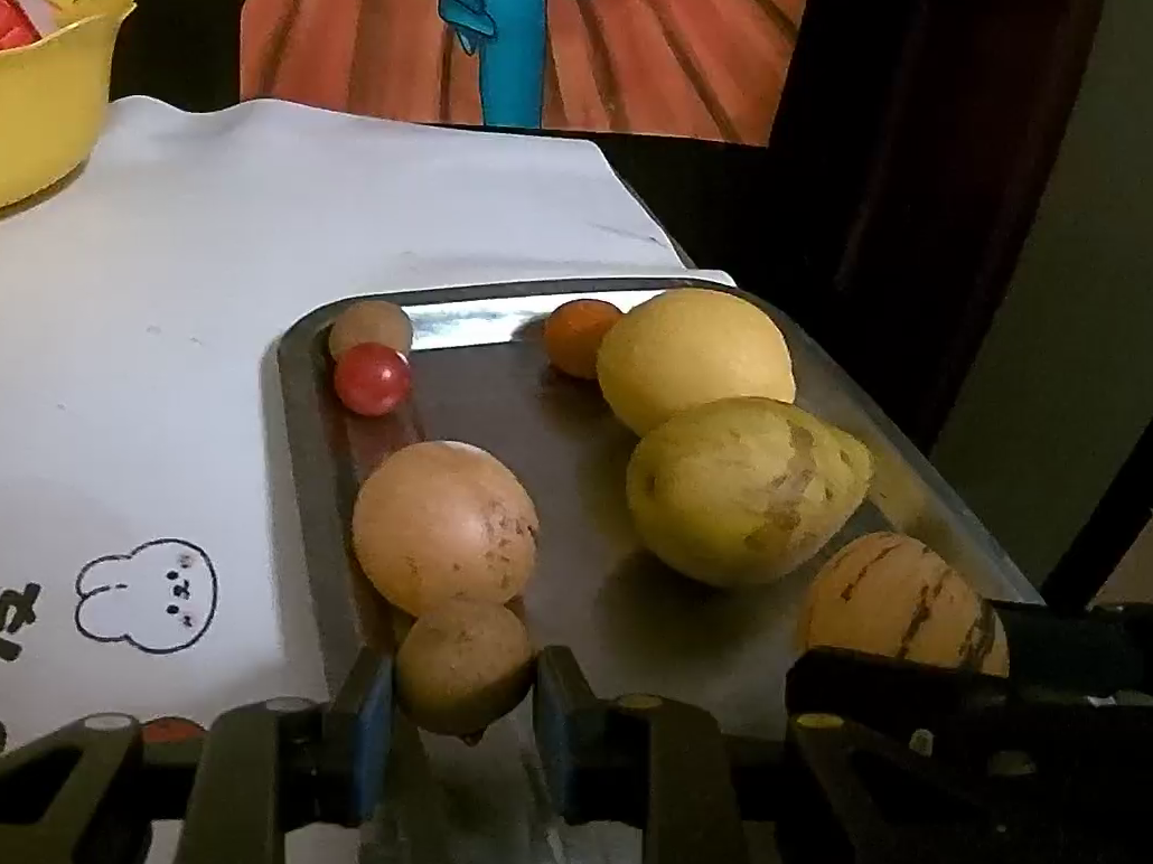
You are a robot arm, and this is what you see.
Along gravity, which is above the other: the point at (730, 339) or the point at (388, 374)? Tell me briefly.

It's the point at (730, 339).

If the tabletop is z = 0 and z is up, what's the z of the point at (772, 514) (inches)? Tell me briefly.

It's 1.8 in up.

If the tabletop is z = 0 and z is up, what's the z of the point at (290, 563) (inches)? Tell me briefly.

It's 0.0 in up.

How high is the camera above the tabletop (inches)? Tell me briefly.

The camera is at 6.8 in.

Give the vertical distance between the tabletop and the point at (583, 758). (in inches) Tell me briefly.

It's 2.9 in up.

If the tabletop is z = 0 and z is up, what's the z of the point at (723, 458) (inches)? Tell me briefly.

Its height is 2.0 in.

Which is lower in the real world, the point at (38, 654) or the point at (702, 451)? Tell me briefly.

It's the point at (38, 654).

